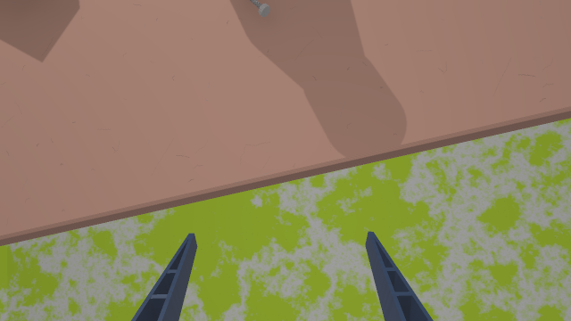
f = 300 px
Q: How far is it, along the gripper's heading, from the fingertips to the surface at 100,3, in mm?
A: 127 mm
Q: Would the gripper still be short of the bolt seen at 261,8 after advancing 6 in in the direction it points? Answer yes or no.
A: no
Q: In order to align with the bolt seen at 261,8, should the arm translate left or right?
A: left
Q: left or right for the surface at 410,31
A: right
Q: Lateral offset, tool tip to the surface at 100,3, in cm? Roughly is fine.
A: 12 cm to the left
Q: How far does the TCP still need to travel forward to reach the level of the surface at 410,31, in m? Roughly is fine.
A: 0.08 m
